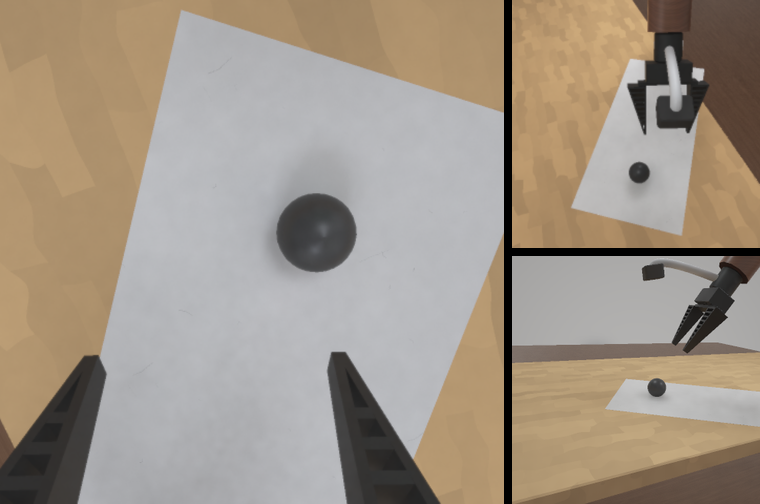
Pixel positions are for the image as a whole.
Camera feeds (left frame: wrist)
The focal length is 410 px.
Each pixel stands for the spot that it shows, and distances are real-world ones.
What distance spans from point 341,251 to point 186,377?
12.8 cm

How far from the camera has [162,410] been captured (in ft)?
0.865

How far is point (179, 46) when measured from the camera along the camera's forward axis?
0.733ft

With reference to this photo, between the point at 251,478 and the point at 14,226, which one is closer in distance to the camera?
the point at 14,226

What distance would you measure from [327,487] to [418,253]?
0.169 meters

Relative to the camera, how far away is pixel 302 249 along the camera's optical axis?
8.17 inches

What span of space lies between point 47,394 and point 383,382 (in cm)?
21.4

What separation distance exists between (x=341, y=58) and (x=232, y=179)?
0.090m

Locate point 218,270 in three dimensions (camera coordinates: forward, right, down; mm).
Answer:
(248, -20, 11)

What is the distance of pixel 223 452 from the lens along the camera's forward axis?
0.271 m

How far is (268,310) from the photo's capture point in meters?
0.254

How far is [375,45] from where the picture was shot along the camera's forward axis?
0.748ft

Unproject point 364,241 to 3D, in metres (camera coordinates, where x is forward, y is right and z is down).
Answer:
(0.249, 0.068, -0.006)

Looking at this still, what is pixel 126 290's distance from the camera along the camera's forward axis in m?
0.248

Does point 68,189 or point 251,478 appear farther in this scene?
point 251,478

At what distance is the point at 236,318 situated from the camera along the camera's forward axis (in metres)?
0.254

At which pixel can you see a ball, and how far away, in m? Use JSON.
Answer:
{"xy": [316, 232], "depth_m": 0.203}
